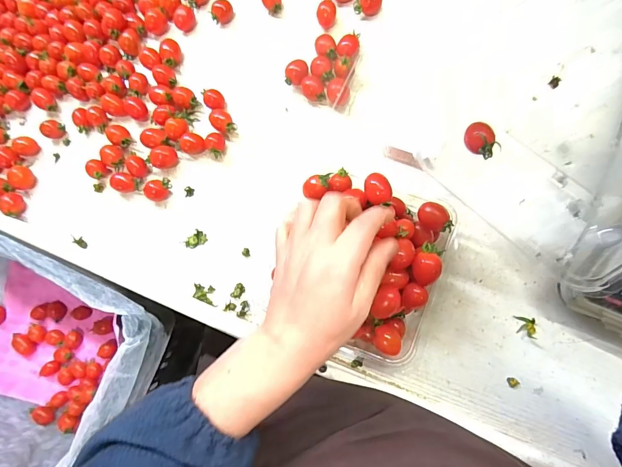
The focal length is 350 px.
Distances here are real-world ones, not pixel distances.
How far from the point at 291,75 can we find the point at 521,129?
275 millimetres

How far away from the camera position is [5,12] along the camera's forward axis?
0.519 meters

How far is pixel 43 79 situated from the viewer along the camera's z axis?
1.590 feet

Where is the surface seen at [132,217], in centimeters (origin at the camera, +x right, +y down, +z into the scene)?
(-22.1, -2.0, 44.8)

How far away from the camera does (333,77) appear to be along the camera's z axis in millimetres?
426

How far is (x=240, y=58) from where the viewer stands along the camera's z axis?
47.4 cm

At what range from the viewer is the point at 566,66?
21.9cm

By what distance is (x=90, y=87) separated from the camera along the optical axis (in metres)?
0.470

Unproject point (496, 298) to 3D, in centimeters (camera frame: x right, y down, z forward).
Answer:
(19.9, 7.0, 36.4)

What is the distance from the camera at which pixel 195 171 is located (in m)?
0.445

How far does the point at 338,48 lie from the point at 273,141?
0.135m

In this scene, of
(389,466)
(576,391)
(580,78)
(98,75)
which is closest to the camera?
(580,78)

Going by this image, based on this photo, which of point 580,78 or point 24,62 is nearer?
point 580,78

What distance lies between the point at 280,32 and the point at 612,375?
1.788ft

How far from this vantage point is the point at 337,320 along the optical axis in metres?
0.251

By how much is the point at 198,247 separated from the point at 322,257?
220 millimetres

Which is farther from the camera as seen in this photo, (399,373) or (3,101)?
(3,101)

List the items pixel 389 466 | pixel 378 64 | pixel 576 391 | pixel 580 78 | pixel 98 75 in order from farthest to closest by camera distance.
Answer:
pixel 98 75
pixel 378 64
pixel 576 391
pixel 389 466
pixel 580 78

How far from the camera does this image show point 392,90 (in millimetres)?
408

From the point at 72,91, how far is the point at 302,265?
42.2 cm

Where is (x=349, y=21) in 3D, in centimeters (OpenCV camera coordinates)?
(4.9, -27.0, 45.1)

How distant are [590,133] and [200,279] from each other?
0.387 m

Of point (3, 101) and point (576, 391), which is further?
point (3, 101)
